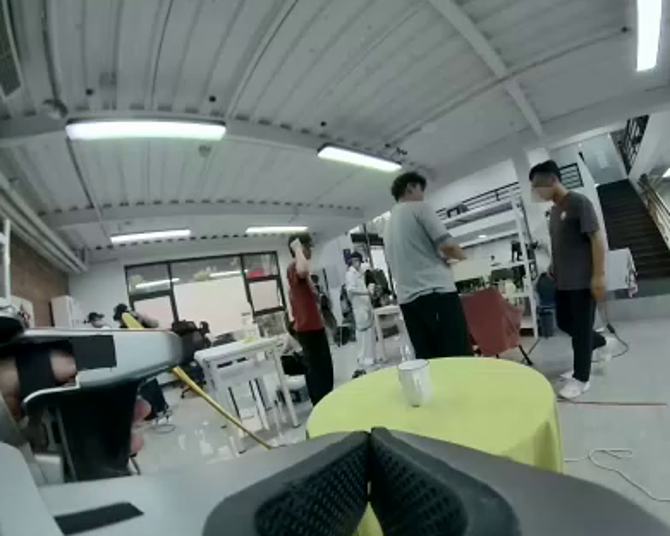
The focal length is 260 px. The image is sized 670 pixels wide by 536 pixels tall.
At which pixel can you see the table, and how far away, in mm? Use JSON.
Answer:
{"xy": [476, 406], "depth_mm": 494}

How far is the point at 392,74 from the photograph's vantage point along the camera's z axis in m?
2.35

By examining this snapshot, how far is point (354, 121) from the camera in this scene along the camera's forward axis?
3076mm

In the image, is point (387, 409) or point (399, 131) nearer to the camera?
point (387, 409)

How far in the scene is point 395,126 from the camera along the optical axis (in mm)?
3259

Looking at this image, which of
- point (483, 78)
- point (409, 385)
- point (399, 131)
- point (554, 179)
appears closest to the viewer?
point (409, 385)

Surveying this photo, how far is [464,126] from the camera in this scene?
3328 mm

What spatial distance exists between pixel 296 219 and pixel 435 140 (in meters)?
3.25

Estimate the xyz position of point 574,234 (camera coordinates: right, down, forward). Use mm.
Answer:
(1621, -287, 1363)

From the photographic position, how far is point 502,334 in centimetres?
185.0

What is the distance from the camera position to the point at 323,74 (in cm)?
228.4

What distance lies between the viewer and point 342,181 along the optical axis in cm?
475.6

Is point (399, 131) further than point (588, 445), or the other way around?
point (399, 131)

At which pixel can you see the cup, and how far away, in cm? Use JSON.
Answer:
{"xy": [413, 382], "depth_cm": 55.7}

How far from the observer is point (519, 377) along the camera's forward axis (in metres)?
0.57

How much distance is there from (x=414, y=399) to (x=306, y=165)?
400.4cm

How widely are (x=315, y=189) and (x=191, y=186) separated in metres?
2.15

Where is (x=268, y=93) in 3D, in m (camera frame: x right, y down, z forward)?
(-0.689, -1.755, 2.421)

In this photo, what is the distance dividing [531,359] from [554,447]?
255.1 cm
